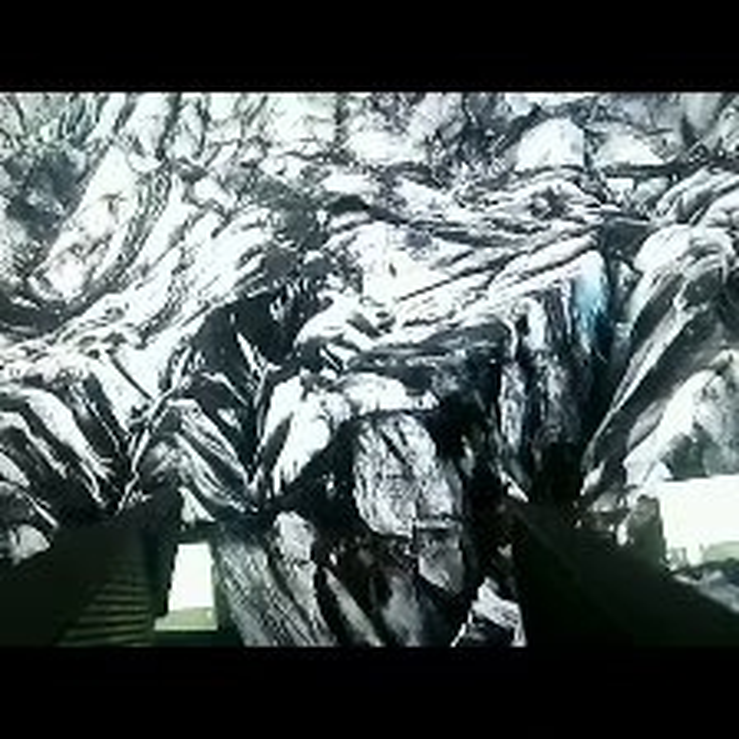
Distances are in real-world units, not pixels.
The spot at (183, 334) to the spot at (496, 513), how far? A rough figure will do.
~0.24 m

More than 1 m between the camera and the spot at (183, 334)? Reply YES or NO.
NO

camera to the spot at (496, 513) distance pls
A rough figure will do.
~0.50 m

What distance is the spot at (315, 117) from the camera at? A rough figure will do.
~0.52 m

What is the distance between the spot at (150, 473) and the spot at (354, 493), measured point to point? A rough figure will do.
~0.14 m

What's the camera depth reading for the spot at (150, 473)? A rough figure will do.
~0.52 m

